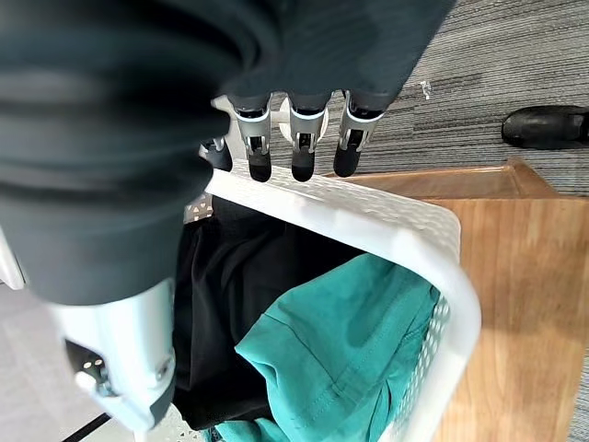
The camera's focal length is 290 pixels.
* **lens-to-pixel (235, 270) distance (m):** 0.273
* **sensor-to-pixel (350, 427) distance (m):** 0.199
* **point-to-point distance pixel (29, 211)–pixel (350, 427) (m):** 0.223
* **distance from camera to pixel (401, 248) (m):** 0.131
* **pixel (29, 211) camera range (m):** 0.045
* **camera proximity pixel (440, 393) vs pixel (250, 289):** pixel (440, 393)
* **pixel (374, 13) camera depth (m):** 0.061
